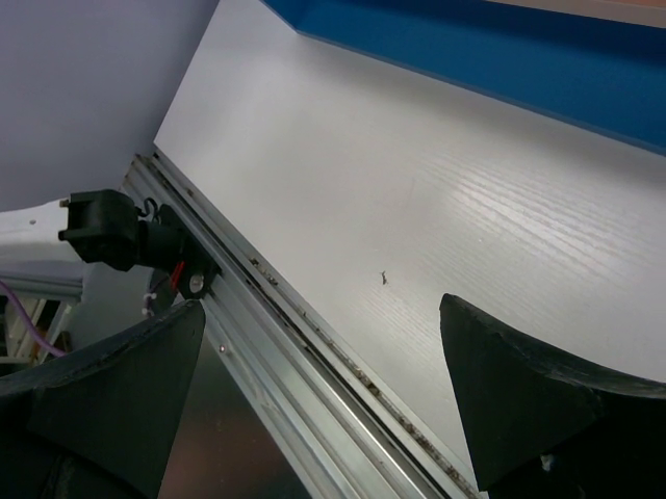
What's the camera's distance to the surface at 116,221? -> approx. 18.9 in
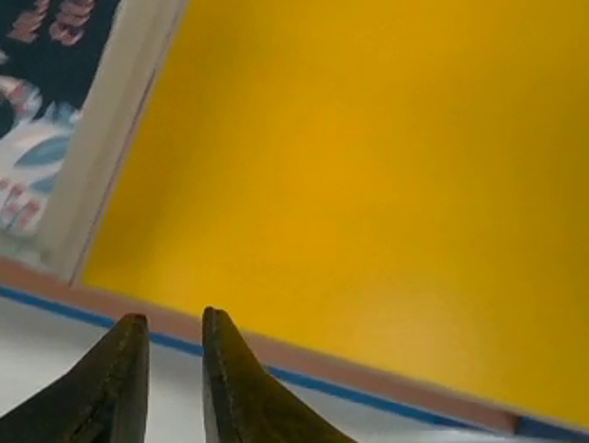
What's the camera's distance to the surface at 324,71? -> approx. 9.3 in
